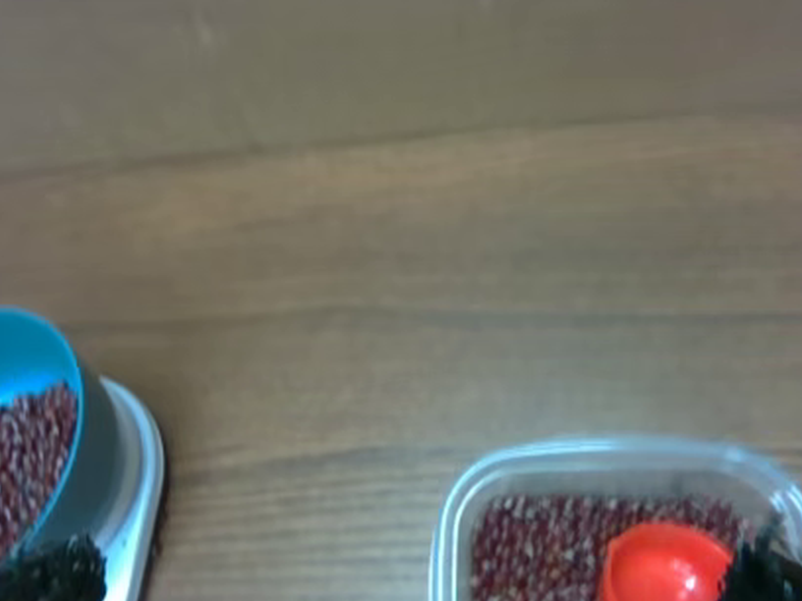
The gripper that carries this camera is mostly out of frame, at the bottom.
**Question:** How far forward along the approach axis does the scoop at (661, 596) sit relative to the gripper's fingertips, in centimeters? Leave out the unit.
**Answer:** 14.1

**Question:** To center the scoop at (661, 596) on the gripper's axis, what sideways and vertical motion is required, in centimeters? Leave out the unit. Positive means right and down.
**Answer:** (10.9, 15.2)

